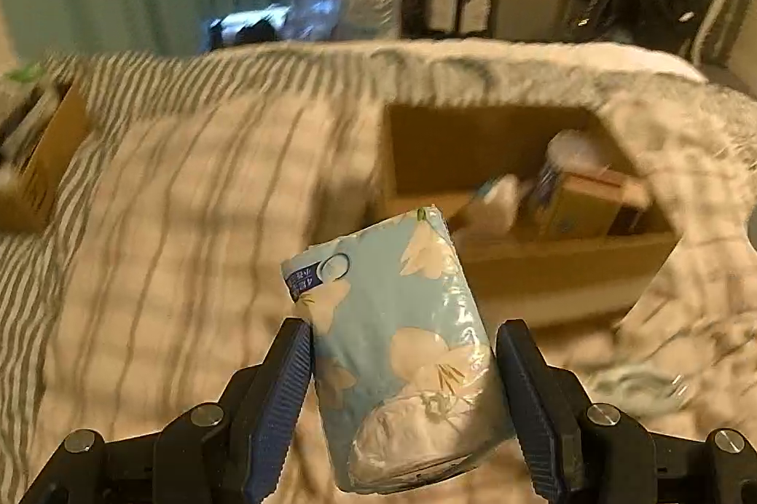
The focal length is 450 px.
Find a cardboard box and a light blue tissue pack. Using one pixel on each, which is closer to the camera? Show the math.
Cardboard box: at (438, 156), depth ≈ 44.0 cm
Light blue tissue pack: at (409, 392), depth ≈ 10.1 cm
Compare the depths: 10.1 < 44.0
Closer: light blue tissue pack
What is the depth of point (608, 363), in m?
0.334
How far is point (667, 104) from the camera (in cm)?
53.1
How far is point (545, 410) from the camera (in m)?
0.076
